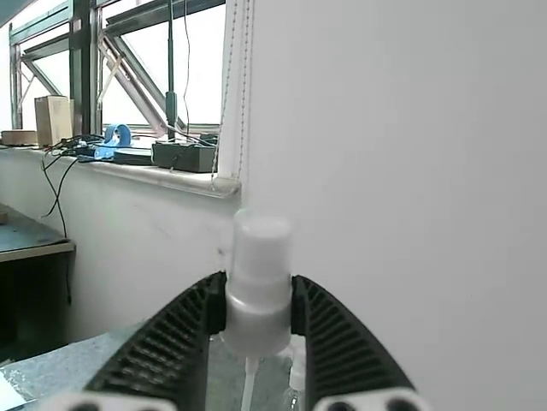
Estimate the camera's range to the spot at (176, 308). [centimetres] 10.4 centimetres
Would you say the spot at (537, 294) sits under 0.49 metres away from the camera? Yes
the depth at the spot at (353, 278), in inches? 20.1 inches
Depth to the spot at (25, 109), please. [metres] 1.793 metres
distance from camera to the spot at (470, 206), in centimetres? 40.3 centimetres
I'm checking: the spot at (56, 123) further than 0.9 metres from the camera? Yes
